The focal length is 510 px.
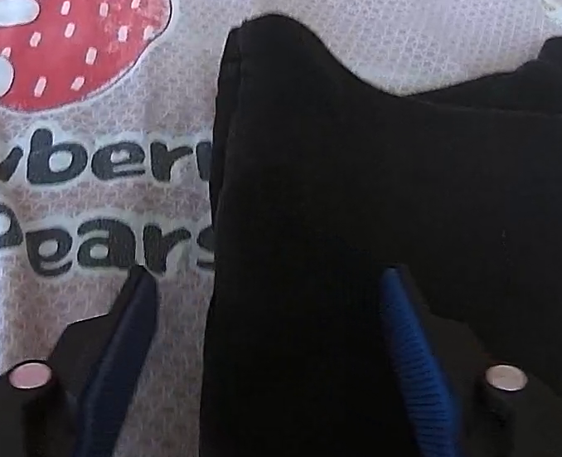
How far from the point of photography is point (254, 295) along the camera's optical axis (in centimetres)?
11.6

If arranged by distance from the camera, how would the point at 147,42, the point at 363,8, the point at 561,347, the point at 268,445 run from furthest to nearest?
the point at 363,8, the point at 147,42, the point at 561,347, the point at 268,445

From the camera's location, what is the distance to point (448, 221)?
0.141 m

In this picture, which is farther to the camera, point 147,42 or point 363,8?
point 363,8

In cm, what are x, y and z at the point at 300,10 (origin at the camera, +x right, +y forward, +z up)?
(0.9, 20.6, 9.3)

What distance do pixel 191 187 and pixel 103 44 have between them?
0.245ft

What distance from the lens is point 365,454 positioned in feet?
0.331

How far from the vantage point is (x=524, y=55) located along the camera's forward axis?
0.210 meters

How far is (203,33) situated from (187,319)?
0.116 meters

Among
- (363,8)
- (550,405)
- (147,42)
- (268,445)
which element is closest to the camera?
(550,405)

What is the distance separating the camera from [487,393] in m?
0.074

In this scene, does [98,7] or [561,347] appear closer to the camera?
[561,347]

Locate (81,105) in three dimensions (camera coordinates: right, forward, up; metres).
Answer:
(-0.068, 0.161, 0.041)

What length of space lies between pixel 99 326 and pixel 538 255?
0.402 ft

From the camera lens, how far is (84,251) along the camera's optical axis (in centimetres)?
13.4

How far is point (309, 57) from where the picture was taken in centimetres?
14.9

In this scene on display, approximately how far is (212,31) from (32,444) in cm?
16.9

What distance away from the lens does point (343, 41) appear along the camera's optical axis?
0.652ft

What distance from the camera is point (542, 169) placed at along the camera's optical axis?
161 millimetres

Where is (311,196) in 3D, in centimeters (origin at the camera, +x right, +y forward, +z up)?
(0.8, 13.3, 0.8)

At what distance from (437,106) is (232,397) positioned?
0.392 feet

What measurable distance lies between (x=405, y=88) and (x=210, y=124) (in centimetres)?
7.8

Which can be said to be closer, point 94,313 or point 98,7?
point 94,313
